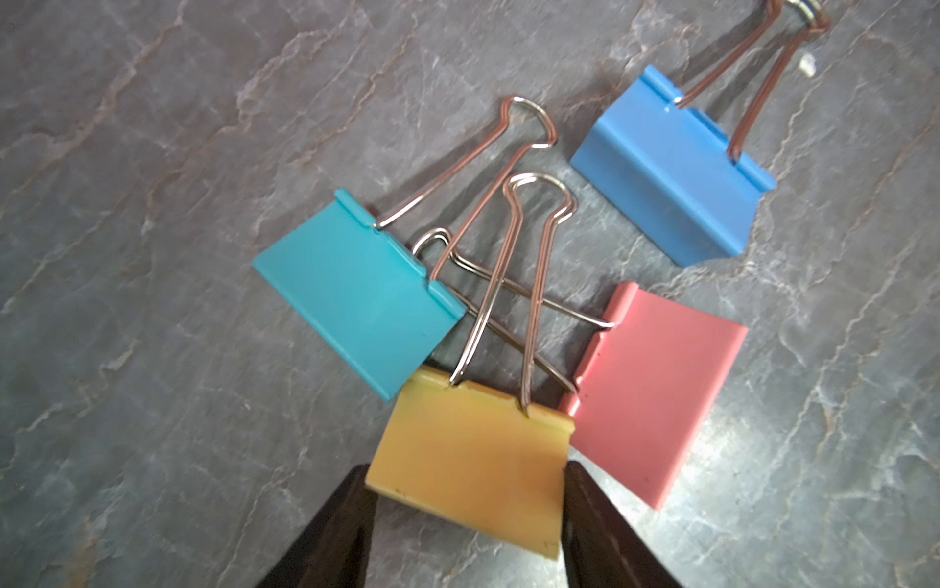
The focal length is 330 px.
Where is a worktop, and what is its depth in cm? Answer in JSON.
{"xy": [152, 152], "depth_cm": 11.5}
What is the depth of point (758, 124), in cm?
11.5
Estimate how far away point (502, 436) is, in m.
0.093
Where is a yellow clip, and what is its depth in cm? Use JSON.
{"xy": [470, 437], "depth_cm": 9.2}
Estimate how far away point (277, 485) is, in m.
0.109
